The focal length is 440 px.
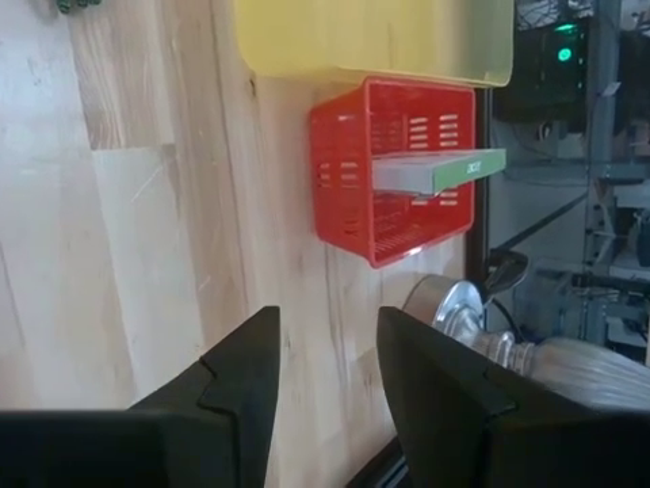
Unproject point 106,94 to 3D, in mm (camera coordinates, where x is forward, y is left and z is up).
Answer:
(193, 100, 69)

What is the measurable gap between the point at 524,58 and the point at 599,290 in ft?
5.778

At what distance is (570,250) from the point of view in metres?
3.537

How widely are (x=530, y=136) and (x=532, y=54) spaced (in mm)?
487

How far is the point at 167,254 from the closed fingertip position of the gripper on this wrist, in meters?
0.144

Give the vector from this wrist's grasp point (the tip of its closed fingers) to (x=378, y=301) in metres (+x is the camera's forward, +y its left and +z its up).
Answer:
(0.279, -0.045, -0.031)

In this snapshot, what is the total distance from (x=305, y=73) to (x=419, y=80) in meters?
0.085

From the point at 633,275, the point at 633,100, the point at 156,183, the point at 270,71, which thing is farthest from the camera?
the point at 633,275

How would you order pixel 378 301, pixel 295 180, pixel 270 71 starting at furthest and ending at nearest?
1. pixel 378 301
2. pixel 295 180
3. pixel 270 71

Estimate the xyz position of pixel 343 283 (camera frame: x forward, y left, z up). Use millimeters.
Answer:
(347, -13, -31)

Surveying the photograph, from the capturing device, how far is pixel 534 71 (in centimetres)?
259.4

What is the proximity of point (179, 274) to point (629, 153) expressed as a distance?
3.024 meters

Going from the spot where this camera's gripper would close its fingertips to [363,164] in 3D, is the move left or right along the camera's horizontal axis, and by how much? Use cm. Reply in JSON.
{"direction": "right", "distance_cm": 2.1}

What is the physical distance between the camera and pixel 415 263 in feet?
1.422

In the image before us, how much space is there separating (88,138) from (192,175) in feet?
0.187

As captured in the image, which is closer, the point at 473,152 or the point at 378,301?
the point at 473,152

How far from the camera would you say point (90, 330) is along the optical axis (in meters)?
0.197

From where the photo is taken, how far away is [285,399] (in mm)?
308

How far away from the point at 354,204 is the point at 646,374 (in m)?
0.269

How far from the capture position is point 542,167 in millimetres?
2948

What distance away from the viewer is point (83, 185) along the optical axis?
189mm

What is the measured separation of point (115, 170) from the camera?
0.655ft

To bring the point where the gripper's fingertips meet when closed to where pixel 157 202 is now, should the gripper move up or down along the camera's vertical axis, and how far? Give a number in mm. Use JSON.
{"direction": "up", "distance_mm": 40}

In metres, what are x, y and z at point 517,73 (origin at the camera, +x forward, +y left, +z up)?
(2.639, -1.109, 0.983)

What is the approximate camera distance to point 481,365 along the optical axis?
7.6 centimetres

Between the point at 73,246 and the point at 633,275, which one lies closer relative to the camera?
the point at 73,246

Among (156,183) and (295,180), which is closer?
(156,183)
